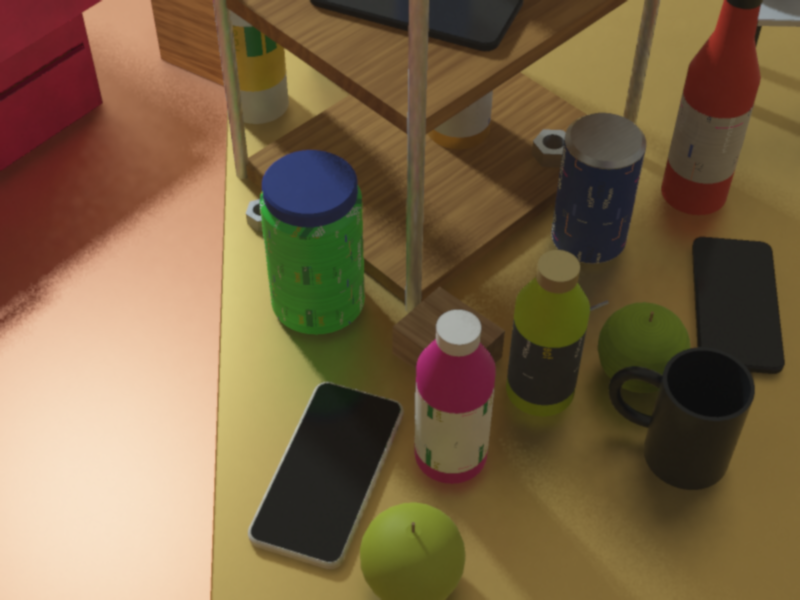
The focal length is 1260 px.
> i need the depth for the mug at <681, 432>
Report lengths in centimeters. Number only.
89.9
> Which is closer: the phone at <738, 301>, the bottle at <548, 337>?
bottle
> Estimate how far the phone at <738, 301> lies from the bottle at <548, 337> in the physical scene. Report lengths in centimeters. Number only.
22.8
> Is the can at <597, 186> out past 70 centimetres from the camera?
Yes
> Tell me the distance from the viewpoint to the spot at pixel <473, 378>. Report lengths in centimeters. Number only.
86.4
